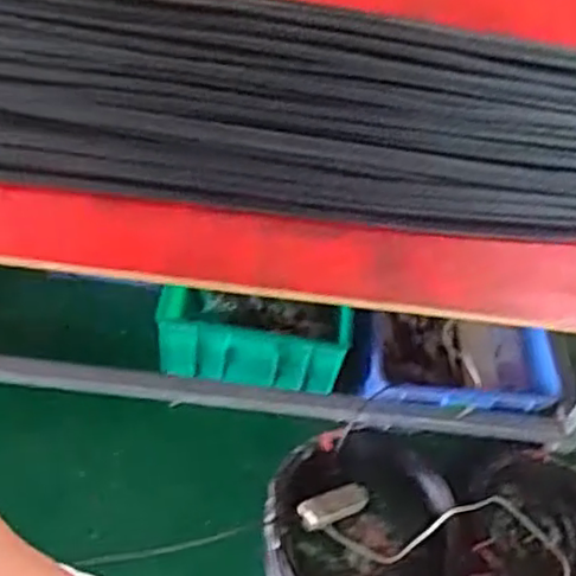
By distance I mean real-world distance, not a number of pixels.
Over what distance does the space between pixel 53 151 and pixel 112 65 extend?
0.18 metres

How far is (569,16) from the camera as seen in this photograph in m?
1.59

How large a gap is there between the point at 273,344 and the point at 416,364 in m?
0.37

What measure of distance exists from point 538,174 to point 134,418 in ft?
3.15

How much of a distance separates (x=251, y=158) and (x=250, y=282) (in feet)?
0.69

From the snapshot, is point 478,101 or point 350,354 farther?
point 350,354

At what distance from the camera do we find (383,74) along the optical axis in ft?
4.20

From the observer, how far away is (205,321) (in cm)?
166.9

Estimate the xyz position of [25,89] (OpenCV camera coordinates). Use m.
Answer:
(-0.385, -0.292, 1.141)

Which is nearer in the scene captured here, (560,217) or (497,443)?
(560,217)

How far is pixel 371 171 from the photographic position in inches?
46.18

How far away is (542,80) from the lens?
1291 millimetres

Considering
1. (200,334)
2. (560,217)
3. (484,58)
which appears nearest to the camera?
(560,217)

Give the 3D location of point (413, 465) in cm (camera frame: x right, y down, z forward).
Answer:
(26.5, 37.4, 164.1)

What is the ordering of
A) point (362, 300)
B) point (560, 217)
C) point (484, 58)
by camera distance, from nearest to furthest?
point (362, 300) → point (560, 217) → point (484, 58)

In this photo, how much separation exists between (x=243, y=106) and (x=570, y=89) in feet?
1.81

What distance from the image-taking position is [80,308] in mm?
1688

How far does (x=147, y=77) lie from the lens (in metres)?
1.20

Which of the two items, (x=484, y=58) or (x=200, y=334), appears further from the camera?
(x=200, y=334)

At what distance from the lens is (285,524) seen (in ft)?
5.08

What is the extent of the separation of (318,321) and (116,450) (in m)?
0.52

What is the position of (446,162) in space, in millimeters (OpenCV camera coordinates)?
(247, -195, 1199)

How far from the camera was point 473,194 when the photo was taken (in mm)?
1183
